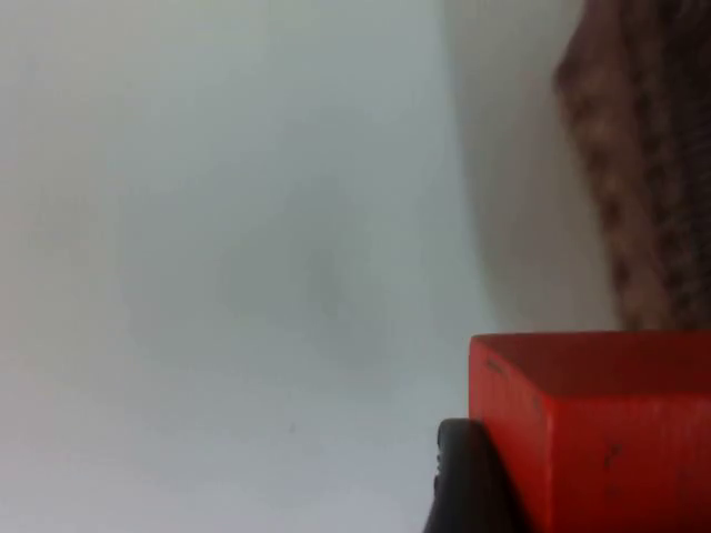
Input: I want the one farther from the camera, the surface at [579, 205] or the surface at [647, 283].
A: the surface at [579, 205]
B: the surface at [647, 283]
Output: A: the surface at [579, 205]
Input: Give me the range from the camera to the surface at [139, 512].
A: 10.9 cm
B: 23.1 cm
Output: B: 23.1 cm
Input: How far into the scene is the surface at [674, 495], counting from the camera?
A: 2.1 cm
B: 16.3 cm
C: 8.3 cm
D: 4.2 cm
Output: C: 8.3 cm
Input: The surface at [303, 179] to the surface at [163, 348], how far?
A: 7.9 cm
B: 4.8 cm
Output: A: 7.9 cm
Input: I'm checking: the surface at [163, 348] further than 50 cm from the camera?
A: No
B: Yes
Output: A: No
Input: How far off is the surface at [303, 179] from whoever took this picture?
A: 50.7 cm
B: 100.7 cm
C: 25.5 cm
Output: C: 25.5 cm
